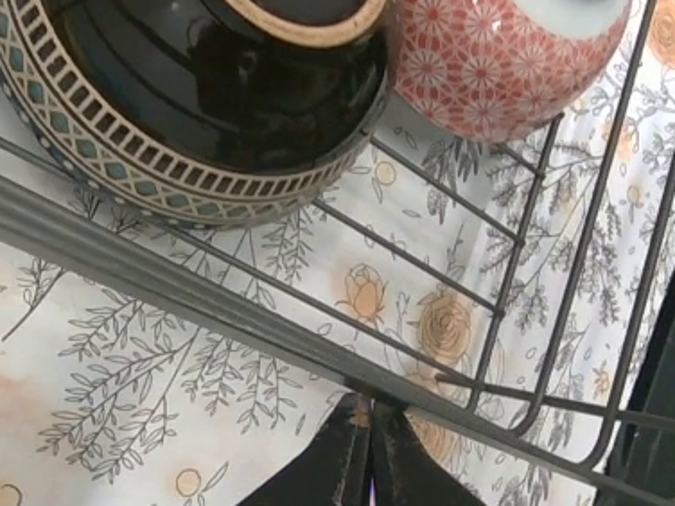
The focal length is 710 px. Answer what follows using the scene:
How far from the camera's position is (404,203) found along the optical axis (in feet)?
0.901

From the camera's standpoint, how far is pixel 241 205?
0.185m

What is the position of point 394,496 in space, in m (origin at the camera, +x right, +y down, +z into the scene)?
(0.007, 0.031, 0.088)

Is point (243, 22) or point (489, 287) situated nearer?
point (243, 22)

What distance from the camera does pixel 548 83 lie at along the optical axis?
239 mm

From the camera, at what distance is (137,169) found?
0.562ft

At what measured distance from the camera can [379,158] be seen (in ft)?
0.891

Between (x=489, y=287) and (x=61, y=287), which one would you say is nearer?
(x=61, y=287)

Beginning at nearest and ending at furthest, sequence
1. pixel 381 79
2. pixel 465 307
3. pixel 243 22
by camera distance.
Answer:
1. pixel 243 22
2. pixel 381 79
3. pixel 465 307

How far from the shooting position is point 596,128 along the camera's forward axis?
13.30 inches

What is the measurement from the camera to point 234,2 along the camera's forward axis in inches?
6.02

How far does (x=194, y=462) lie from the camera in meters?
0.221

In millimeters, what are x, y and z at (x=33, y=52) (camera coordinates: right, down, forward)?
(-67, -44, 164)

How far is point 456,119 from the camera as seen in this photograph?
25.2cm

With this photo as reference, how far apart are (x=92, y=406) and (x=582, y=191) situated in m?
0.234

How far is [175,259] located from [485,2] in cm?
12.5

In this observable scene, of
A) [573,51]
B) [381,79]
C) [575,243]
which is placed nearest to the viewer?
[381,79]

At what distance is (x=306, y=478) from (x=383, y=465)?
13mm

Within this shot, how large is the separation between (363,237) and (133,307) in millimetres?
88

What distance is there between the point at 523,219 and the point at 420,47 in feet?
0.325

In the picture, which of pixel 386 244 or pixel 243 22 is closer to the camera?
pixel 243 22

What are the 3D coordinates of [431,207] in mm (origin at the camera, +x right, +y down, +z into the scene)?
(38, -18, 281)

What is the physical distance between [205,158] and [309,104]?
28mm
